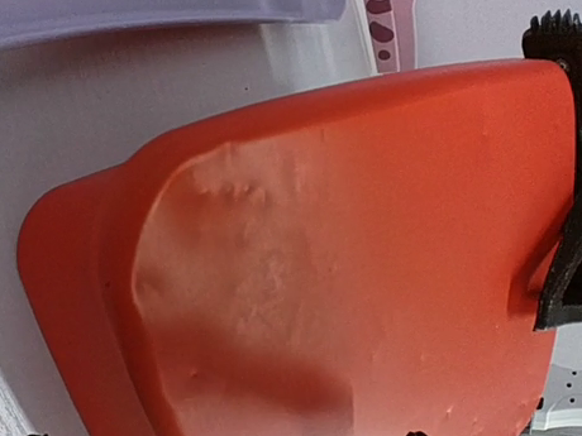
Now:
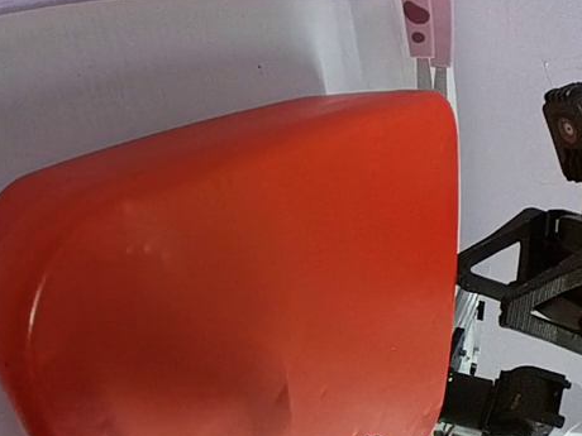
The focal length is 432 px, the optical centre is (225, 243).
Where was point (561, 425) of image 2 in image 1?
[540, 406]
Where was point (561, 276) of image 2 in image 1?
moved
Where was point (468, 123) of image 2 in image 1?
hidden
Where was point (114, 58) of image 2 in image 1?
[132, 85]
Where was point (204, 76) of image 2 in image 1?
[205, 100]
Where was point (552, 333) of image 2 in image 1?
moved
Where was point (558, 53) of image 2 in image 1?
hidden
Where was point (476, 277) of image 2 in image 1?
hidden
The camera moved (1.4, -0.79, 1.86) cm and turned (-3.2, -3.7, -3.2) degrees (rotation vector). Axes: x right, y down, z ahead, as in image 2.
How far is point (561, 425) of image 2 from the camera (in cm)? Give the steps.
Match in image 1: (540, 406)
Lens distortion: too large to triangulate
Depth ~ 31.7 cm
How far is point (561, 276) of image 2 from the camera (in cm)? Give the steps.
Match in image 1: it moved, so can't triangulate
Depth ~ 16.1 cm
